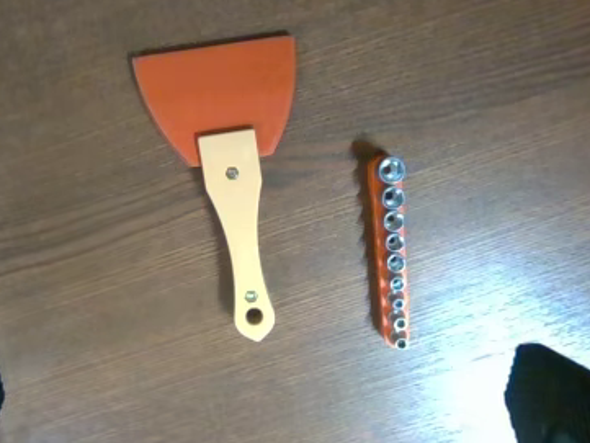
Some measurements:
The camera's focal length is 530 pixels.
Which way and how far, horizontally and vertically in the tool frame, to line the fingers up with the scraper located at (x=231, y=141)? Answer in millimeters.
left by 12 millimetres; down by 42 millimetres

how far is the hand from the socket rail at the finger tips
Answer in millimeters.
248 millimetres

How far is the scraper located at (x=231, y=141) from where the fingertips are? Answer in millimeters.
226 millimetres

